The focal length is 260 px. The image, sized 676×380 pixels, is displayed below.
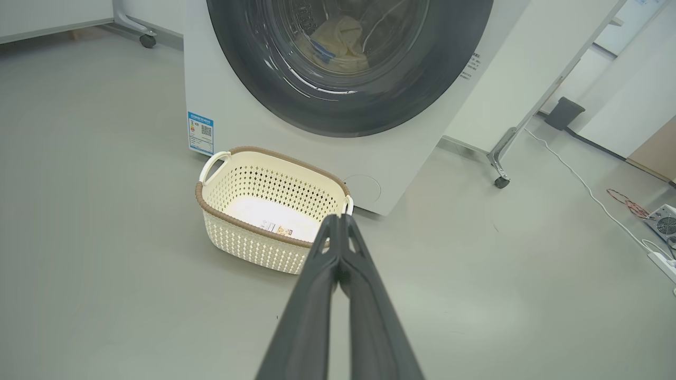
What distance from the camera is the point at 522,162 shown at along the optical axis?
1.539 m

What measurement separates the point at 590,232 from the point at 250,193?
148.2 cm

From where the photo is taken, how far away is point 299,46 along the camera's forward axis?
569 mm

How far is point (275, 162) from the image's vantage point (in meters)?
0.593

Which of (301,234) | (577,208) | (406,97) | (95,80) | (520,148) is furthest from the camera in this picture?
(520,148)

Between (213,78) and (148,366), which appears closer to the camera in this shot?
(148,366)

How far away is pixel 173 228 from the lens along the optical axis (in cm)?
51.7

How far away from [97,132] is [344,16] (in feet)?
2.272

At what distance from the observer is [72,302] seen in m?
0.374

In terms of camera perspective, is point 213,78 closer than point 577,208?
Yes

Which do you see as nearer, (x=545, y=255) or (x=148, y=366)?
(x=148, y=366)

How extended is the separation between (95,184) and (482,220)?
43.86 inches

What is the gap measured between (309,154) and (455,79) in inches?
13.54

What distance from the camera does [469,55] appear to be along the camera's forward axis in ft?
1.345

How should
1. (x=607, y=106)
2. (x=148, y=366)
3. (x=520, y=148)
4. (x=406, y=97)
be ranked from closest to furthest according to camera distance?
(x=148, y=366), (x=406, y=97), (x=520, y=148), (x=607, y=106)

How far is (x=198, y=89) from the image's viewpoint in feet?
1.829

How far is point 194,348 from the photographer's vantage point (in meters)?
0.384

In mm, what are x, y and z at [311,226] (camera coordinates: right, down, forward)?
(-60, 103, 631)

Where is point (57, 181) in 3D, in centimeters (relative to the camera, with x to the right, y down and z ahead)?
(-57.8, -0.6, 50.9)

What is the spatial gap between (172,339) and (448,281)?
0.593 m

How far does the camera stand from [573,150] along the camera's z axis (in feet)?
7.598

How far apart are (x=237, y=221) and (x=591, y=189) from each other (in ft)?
7.217

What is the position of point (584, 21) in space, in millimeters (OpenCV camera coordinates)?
(914, -603, 890)
